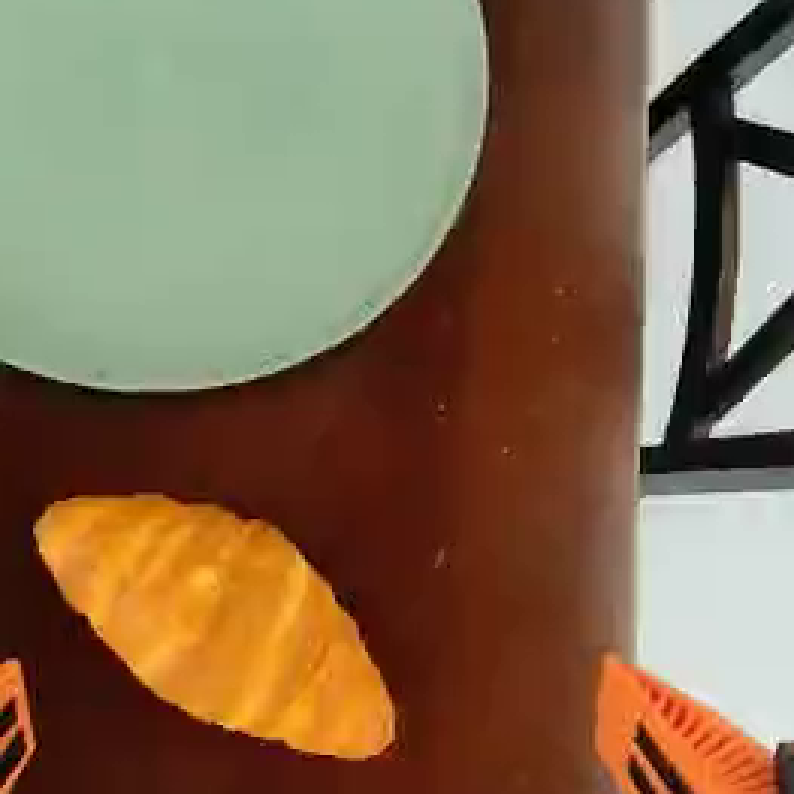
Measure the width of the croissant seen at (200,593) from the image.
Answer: The span of the croissant seen at (200,593) from edge to edge is 0.065m.
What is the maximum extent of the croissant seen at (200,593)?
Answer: At its longest, the croissant seen at (200,593) measures roughly 0.119m.
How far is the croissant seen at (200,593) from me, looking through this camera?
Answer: The estimated depth of the croissant seen at (200,593) from the camera is 0.229m.
